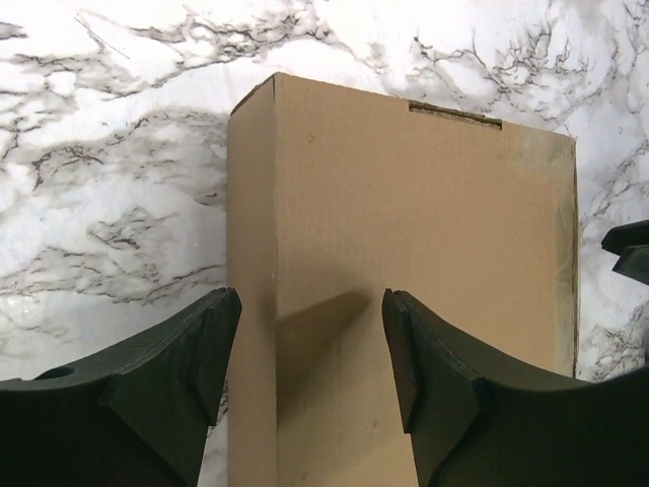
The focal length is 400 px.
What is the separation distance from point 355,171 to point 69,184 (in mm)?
117

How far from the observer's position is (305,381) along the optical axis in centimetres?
14.3

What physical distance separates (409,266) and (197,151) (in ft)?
0.36

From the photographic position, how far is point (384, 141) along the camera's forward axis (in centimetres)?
16.1

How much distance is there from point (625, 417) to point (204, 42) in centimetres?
20.8

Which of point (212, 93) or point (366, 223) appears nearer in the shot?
point (366, 223)

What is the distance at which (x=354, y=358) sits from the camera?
0.506 feet

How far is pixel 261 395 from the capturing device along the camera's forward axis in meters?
0.15

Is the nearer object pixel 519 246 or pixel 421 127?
pixel 421 127

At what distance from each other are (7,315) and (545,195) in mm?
255

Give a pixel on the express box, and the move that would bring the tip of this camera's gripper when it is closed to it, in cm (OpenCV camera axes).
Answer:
(406, 203), offset (3.9, -3.8, 1.7)

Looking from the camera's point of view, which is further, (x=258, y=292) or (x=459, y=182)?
(x=459, y=182)

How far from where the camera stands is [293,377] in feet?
0.46

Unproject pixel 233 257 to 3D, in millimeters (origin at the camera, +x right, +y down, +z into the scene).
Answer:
(-43, 4, 183)

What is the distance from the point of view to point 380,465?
0.16 meters

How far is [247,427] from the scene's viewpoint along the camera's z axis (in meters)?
0.17

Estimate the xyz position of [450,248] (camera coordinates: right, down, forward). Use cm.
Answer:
(5.5, 0.0, 17.9)

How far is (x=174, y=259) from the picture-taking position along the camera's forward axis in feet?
0.60
